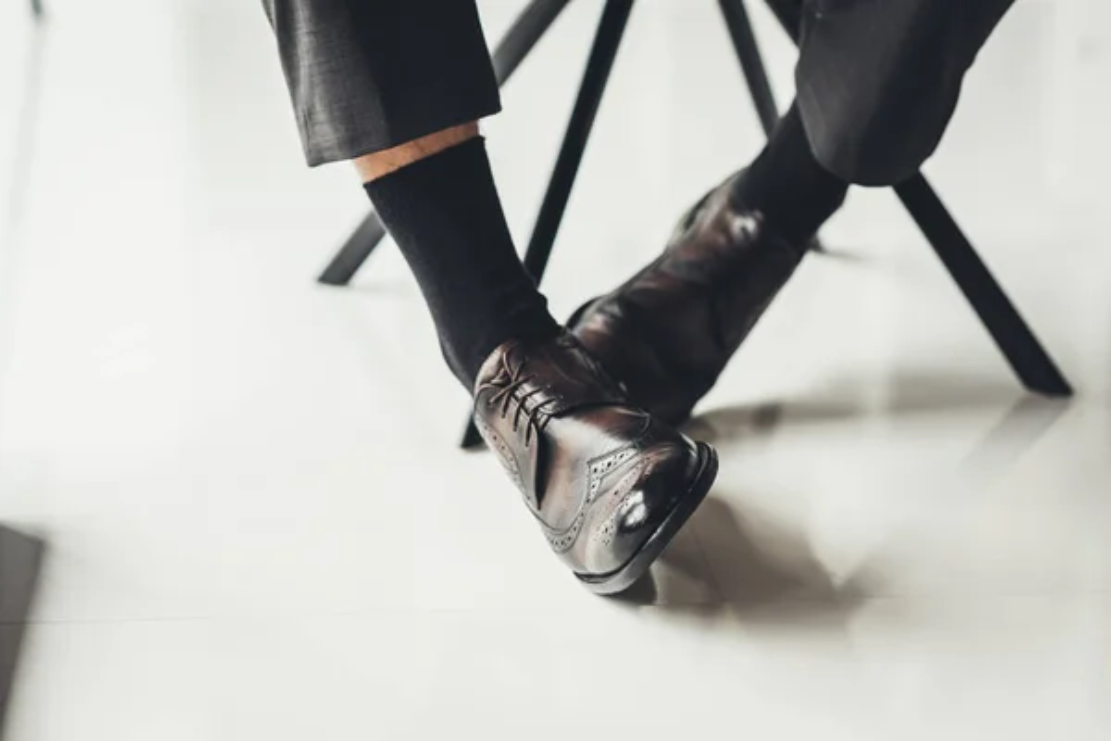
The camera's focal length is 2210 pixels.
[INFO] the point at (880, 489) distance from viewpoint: 1.56 metres
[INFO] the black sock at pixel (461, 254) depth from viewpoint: 1.45 metres
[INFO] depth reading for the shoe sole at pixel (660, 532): 1.38 metres
